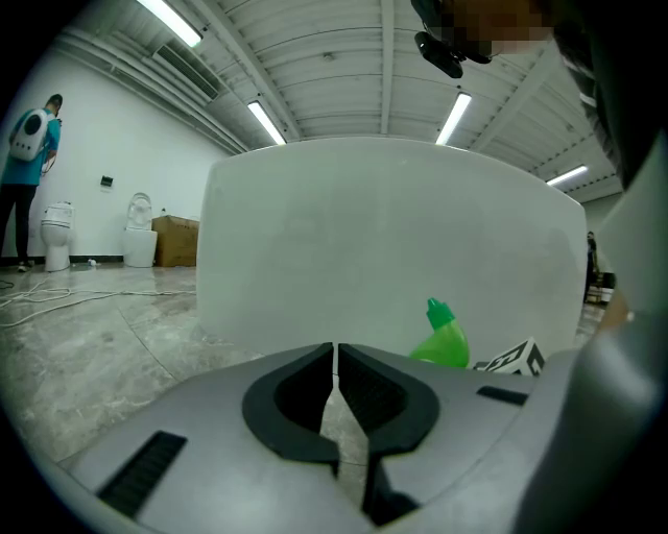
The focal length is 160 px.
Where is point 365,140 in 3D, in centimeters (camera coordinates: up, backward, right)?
(29.1, -30.5, 7.6)

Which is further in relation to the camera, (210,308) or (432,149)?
(210,308)

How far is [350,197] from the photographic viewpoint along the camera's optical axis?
316 millimetres

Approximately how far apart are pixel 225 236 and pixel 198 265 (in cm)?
15.9

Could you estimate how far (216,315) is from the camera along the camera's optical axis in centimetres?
40.7

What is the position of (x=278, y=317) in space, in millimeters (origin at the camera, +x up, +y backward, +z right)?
(-125, -359, -132)

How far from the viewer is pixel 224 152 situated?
2743 millimetres

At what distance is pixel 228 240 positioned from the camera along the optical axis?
1.263 ft

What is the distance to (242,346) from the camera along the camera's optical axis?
38.8 centimetres

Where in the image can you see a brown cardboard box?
(177,240)

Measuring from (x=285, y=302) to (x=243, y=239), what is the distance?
0.197 meters

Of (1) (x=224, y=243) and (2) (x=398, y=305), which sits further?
(1) (x=224, y=243)

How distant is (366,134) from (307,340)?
12.643ft

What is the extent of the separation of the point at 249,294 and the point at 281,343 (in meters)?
0.148

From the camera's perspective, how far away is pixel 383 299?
12.17 inches

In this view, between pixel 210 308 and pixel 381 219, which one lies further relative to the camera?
pixel 210 308

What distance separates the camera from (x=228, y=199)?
38.4cm

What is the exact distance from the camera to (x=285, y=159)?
34.5cm
